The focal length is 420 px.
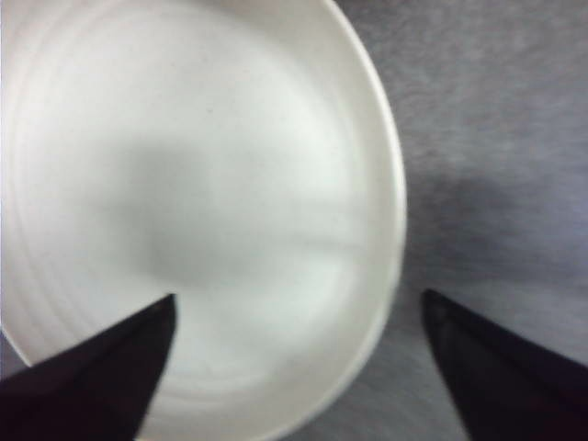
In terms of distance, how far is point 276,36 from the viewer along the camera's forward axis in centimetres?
14.5

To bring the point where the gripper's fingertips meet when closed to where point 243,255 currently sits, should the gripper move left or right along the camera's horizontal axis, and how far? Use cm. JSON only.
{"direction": "left", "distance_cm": 2.4}

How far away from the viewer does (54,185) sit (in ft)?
0.670

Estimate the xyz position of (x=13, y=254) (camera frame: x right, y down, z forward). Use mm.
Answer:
(-146, 17, 213)

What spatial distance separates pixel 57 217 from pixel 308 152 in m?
0.138

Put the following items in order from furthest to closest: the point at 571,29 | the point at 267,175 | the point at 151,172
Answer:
the point at 151,172, the point at 267,175, the point at 571,29

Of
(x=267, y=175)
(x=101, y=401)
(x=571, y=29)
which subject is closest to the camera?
(x=101, y=401)

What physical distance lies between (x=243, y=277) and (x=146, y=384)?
0.070 meters

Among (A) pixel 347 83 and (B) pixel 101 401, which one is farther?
(A) pixel 347 83

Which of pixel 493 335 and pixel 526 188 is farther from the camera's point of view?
pixel 526 188

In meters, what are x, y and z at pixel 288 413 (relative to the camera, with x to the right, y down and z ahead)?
(-0.005, 0.074, 0.161)

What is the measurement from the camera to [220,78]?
159 mm

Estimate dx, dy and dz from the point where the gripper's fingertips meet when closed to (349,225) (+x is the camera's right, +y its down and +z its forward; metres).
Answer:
(0.018, -0.025, 0.018)

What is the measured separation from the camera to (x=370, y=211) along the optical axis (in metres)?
0.145

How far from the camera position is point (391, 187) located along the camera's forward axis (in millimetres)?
137

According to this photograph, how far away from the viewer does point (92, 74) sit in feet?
0.599

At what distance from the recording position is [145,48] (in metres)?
0.169

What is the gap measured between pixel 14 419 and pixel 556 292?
0.483ft

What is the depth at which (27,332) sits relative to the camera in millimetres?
201

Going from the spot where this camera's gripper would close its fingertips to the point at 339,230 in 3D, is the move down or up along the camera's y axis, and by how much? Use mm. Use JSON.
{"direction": "up", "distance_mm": 24}

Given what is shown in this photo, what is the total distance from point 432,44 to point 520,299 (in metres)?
0.090

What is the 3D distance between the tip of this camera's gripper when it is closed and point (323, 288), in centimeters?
2.8

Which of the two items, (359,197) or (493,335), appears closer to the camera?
(493,335)

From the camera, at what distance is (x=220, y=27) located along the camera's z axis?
154 mm

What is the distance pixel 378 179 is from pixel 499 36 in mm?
56

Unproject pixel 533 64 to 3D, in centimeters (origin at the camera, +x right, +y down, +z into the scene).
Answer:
(7.0, -4.7, 12.6)

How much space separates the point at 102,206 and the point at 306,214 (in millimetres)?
103
